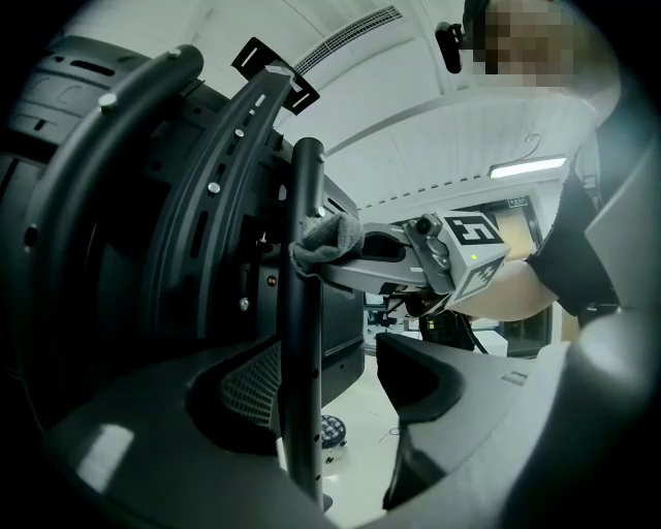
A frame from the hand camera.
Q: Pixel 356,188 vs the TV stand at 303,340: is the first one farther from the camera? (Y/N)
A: Y
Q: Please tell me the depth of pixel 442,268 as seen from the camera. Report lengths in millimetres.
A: Pixel 442,268 sits about 133 mm away.
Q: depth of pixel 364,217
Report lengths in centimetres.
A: Roughly 328.7 cm.
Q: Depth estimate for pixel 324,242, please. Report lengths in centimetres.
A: Depth: 12.5 cm.
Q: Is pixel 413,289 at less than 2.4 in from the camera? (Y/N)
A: N
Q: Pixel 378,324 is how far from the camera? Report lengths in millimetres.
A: Its depth is about 3158 mm.
